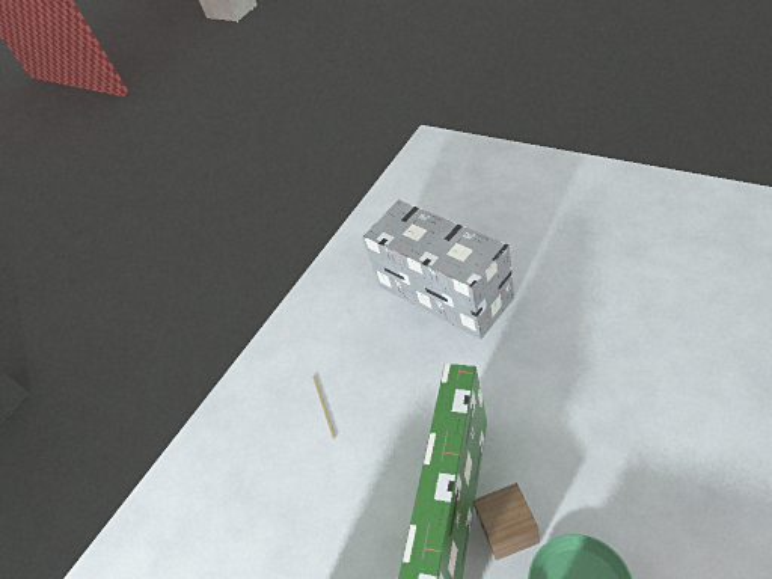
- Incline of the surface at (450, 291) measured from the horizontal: 90 degrees
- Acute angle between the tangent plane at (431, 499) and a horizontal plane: 0 degrees
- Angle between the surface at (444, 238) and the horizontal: 0 degrees
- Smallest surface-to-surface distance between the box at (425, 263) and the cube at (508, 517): 173 mm
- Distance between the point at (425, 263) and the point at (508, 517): 252 mm
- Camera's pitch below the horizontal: 49 degrees
